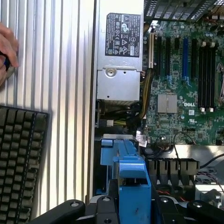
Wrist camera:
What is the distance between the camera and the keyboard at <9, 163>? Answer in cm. 38.7 centimeters
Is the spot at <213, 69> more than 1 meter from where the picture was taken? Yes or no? No
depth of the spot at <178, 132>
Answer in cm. 40.4 centimeters
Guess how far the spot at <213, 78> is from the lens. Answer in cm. 41.2 centimeters
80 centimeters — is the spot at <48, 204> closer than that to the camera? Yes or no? Yes
